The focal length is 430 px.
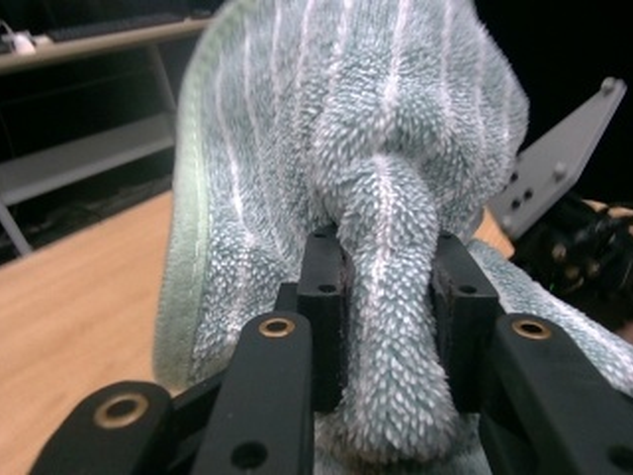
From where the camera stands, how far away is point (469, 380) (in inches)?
3.08

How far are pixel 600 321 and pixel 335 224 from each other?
0.19 metres

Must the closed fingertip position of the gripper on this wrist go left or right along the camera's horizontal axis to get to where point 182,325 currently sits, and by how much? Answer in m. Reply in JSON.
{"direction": "left", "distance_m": 0.048}

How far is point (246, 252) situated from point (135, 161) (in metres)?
2.20

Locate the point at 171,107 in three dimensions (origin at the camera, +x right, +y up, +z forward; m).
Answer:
(-0.632, 0.566, 1.902)

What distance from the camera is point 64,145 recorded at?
173.4 centimetres

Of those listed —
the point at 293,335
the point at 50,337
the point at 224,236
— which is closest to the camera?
the point at 293,335

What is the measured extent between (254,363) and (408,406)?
3.1 cm

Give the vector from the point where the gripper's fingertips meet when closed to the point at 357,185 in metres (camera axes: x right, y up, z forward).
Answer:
(-0.006, 0.019, -0.019)

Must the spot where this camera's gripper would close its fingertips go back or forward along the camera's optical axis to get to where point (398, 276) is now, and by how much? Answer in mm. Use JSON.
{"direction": "back", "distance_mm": 26}

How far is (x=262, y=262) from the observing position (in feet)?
0.38

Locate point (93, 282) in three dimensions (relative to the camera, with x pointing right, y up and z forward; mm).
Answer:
(-216, -43, 426)

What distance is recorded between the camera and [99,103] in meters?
1.76

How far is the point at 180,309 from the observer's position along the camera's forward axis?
0.360 ft

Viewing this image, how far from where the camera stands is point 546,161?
218mm

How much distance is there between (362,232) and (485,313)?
0.03 meters

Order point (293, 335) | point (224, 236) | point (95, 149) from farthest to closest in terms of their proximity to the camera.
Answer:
point (95, 149) → point (224, 236) → point (293, 335)

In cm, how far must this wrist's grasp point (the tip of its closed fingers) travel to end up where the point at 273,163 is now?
4.1

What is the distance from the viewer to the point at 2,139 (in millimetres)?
1694

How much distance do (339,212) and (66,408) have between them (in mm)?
297

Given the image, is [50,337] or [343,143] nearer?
[343,143]

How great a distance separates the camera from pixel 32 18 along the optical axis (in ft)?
5.21

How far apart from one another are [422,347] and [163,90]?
200.8cm

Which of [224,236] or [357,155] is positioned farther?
[224,236]

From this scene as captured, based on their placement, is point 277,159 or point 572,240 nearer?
point 277,159

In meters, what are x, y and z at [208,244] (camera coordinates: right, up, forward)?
(-0.029, -0.002, 0.119)

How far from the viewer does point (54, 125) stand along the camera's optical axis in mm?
1705
